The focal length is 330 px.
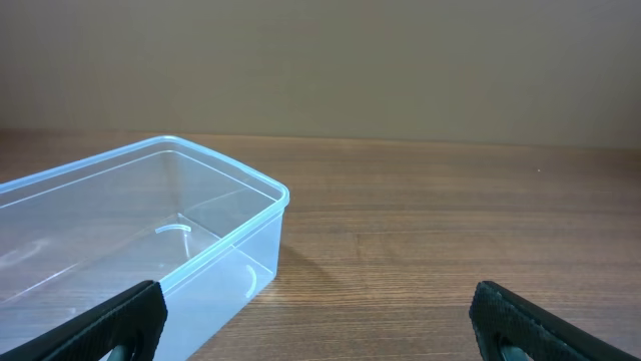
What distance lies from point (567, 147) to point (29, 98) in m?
1.009

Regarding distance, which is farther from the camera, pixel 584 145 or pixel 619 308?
pixel 584 145

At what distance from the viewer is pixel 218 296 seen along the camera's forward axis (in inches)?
9.36

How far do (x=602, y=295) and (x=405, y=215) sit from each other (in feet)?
0.701

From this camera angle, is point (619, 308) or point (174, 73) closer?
point (619, 308)

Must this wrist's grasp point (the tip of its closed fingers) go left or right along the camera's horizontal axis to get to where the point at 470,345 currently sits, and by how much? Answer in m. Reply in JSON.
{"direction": "right", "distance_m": 0.126}

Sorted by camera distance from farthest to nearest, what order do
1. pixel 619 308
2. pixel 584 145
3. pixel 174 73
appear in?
pixel 584 145, pixel 174 73, pixel 619 308

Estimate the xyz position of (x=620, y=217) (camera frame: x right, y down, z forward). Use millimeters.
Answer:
(422, 49, 454)

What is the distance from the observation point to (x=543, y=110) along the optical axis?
631mm

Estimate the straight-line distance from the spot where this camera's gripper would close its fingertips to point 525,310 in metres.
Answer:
0.052

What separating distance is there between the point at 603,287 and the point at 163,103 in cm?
66.5

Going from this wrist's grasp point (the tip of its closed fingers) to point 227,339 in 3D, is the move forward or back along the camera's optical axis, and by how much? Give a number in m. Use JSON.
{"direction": "forward", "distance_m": 0.165}

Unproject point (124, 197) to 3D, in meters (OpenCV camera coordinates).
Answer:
(-0.194, 0.015, 0.319)

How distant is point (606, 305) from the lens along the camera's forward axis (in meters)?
0.316

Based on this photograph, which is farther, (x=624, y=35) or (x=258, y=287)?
(x=624, y=35)

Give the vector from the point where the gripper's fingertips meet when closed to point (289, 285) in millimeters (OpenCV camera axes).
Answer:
(-29, 65, 217)

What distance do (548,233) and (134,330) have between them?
0.471 meters

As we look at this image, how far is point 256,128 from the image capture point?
60.6 centimetres

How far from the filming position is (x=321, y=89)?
0.576 m

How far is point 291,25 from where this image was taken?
51.8 cm

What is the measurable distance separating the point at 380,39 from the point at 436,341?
0.457m

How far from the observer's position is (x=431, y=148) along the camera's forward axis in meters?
0.608

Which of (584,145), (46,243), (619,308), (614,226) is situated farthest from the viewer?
(584,145)

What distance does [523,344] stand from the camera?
7.3cm

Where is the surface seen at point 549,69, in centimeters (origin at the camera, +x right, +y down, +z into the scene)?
(41.7, -20.5, 58.8)

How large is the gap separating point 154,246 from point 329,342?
20.9cm

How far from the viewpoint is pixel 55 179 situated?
261 millimetres
